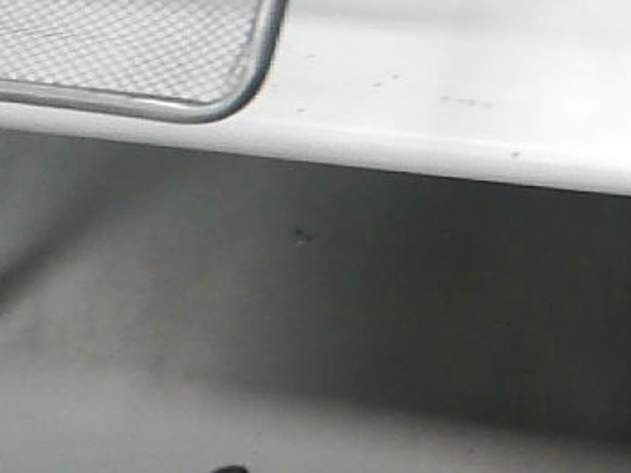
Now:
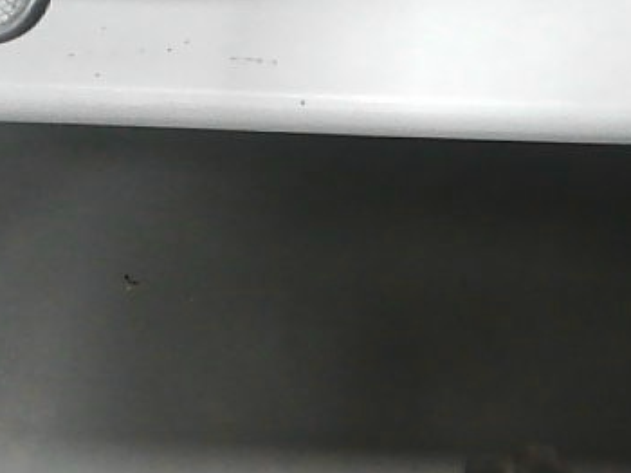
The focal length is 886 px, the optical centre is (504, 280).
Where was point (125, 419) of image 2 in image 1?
[287, 374]
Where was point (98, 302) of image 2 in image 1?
[268, 256]
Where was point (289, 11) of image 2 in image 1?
[508, 45]
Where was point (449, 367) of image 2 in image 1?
[608, 355]
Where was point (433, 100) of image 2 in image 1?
out of view
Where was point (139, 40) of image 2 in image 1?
[345, 71]
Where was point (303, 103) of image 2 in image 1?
[517, 155]
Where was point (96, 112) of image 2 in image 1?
[297, 149]
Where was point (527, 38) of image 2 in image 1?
out of view
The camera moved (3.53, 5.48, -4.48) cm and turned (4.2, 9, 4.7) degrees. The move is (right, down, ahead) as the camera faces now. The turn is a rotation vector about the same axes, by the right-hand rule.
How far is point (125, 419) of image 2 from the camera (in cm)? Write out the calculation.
In image 1: (287, 374)
Lens distortion: small
With the camera's turn undone = (287, 374) rotated by (-4.2, -9, -4.7) degrees = (141, 472)
Disparity in y = 472 − 419 = 53 px
Pixels from centre = 472 − 280 = 192 px
Depth = (focal length × move down − pixels from centre × move ahead) / disparity = (886 × 5.48 − 192 × (-4.48)) / 53 = (4855.28 − (-860.16)) / 53 = 5715.44 / 53 = 107.8 cm
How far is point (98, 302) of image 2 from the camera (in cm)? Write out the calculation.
In image 1: (268, 256)
Lens distortion: small
With the camera's turn undone = (268, 256) rotated by (-4.2, -9, -4.7) degrees = (112, 348)
Disparity in y = 348 − 302 = 46 px
Pixels from centre = 348 − 280 = 68 px
Depth = (focal length × move down − pixels from centre × move ahead) / disparity = (886 × 5.48 − 68 × (-4.48)) / 46 = (4855.28 − (-304.64)) / 46 = 5159.92 / 46 = 112.2 cm
